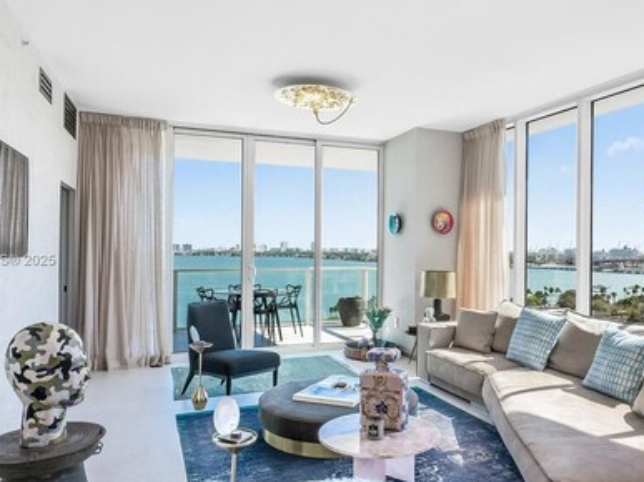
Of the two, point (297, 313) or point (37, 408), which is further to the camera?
point (297, 313)

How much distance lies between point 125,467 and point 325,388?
1.32 metres

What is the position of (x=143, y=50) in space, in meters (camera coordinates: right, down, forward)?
(-1.28, -1.39, 3.96)

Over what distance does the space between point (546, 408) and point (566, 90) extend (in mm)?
2990

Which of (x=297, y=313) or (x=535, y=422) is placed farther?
(x=297, y=313)

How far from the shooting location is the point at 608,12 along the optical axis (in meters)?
2.98

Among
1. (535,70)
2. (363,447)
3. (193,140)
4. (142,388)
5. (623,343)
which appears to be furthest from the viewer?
(193,140)

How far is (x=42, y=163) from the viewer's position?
4165 mm

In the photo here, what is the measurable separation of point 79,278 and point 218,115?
228cm

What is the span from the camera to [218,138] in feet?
21.2

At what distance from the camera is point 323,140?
22.2 feet

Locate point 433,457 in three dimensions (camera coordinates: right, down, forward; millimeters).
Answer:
(708, 1371, 3111)

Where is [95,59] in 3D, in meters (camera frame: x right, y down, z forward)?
(-1.71, -1.39, 4.18)

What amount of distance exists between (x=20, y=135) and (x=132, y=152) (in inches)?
90.4

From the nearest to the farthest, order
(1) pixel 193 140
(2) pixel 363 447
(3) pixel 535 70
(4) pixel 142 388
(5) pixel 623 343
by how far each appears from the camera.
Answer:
(2) pixel 363 447 → (5) pixel 623 343 → (3) pixel 535 70 → (4) pixel 142 388 → (1) pixel 193 140

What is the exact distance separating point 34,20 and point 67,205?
2.47 meters

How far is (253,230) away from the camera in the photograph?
6.46 meters

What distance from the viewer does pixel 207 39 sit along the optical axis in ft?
12.1

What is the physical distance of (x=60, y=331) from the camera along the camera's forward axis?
2.62m

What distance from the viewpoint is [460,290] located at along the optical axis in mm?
5868

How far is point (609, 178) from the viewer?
441cm

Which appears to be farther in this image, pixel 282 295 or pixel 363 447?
pixel 282 295

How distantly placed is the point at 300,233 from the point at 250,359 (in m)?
2.56
